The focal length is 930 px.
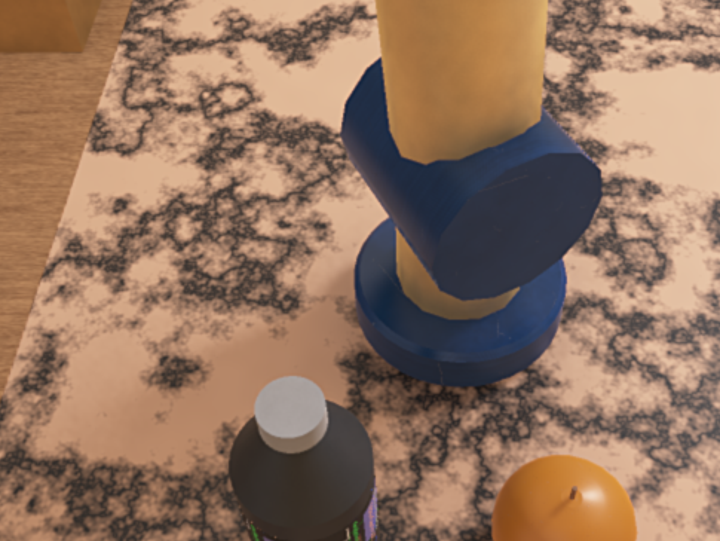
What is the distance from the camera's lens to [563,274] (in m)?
0.581

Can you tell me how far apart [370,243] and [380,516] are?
0.578 ft

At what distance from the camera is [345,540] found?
1.409ft

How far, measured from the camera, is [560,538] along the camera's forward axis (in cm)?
44.3

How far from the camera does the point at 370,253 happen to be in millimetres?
597

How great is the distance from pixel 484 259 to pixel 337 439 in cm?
13.5

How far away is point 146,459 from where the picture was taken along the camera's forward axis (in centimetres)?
55.0

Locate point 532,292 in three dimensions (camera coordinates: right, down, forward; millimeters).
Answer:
(105, 13, 572)

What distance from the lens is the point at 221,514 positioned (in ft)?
1.724

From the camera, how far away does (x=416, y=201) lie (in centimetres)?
47.0

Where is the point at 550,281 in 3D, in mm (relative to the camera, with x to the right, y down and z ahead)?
(117, 7, 576)

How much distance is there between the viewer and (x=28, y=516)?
20.88 inches

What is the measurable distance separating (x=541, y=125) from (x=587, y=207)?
57 mm
